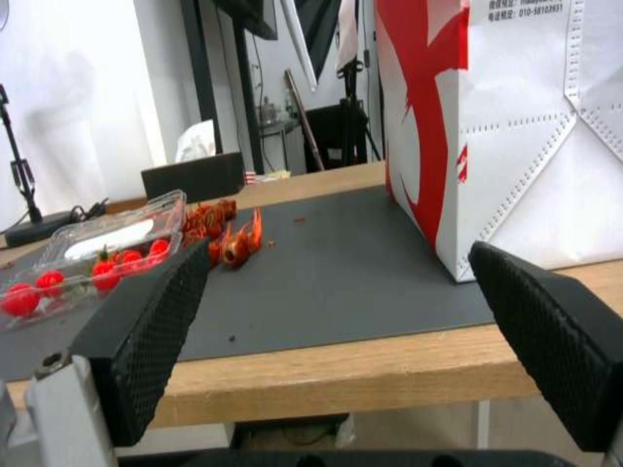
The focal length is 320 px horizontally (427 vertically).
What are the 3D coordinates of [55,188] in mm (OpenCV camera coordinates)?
(-761, -102, 927)

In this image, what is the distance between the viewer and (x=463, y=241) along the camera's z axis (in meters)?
0.258

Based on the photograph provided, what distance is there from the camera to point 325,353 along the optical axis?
0.748ft

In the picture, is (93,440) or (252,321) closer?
(93,440)

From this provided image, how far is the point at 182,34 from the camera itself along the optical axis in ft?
3.322

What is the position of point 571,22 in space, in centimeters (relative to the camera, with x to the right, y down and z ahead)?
(17.3, -10.6, 21.0)

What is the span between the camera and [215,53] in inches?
42.90

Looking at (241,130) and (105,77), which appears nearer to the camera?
(105,77)

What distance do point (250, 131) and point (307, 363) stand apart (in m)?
1.257

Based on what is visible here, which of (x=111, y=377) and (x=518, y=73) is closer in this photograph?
(x=111, y=377)

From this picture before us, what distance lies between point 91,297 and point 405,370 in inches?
14.27

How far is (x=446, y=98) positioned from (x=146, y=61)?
2.757 feet

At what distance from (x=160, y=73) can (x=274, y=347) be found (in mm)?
860

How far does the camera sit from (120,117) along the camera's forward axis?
2.827ft

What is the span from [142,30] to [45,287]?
64.4 cm

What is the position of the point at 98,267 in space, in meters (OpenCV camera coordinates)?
(-0.254, 0.030, 0.372)

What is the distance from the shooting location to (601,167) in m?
0.230

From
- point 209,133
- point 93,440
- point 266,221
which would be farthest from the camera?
point 209,133

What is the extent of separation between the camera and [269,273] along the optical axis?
356 mm

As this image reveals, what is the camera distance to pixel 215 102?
42.17 inches

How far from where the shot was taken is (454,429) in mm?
1115

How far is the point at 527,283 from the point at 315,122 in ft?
8.937

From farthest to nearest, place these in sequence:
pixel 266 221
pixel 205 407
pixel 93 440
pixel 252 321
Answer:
1. pixel 266 221
2. pixel 252 321
3. pixel 205 407
4. pixel 93 440
